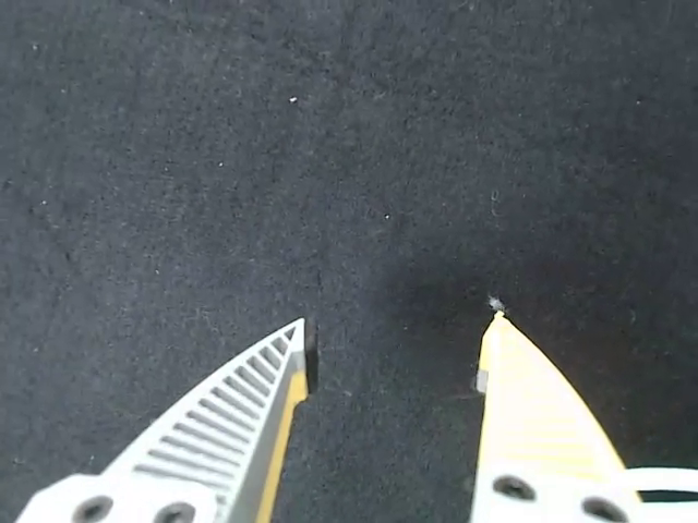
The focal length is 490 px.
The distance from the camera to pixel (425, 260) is 174 mm.
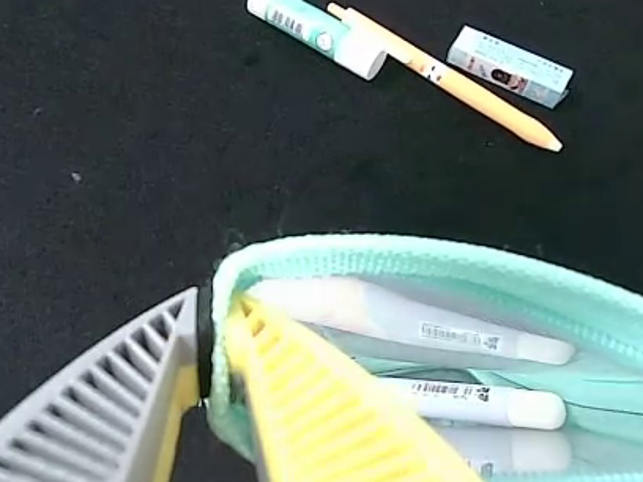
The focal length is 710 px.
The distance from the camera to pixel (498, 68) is 322 mm.
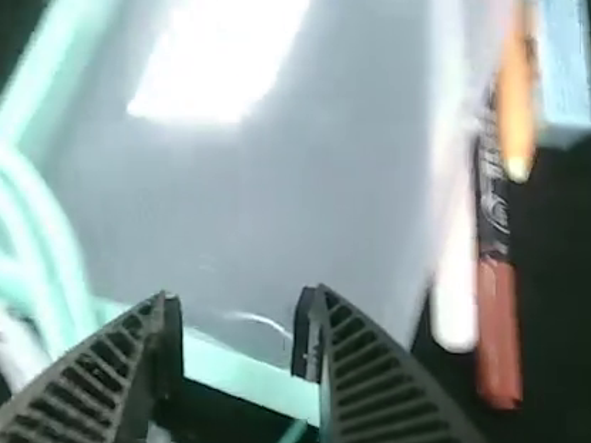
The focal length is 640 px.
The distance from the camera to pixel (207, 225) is 189 mm.
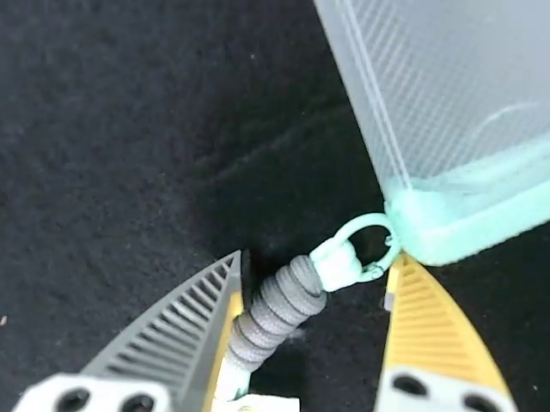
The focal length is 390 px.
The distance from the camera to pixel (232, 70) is 92 mm.
